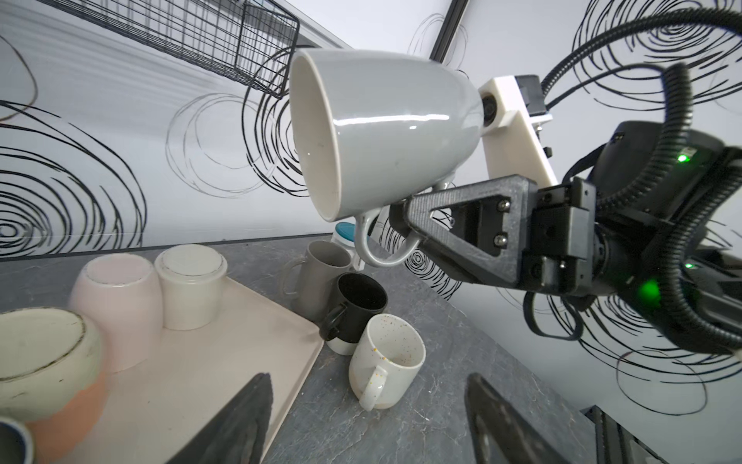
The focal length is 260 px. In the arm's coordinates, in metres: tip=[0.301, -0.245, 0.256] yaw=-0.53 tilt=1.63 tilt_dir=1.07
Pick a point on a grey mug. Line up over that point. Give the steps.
Grey mug: pixel (382, 132)
Where the gripper would land: below the image
Offset right in the image: about -0.022 m
Offset up in the image: about 0.060 m
Image right, in the arm's axes = (cos(yaw), sin(yaw)) = (cos(-0.53), sin(-0.53)) = (0.863, -0.506)
Image up, in the arm's axes = (-sin(yaw), cos(yaw)) = (0.506, 0.863)
Move = offset right * image right + offset up * image up = -0.022 * (0.863, -0.506) + 0.060 * (0.506, 0.863) = (0.011, 0.063) m
New position = tip + move = (0.301, -0.245) + (0.011, 0.063) = (0.312, -0.182) m
Length of the move = sqrt(0.011^2 + 0.063^2) = 0.064 m
Lined up to begin with (within 0.02 m)? 0.064 >= 0.02, so no
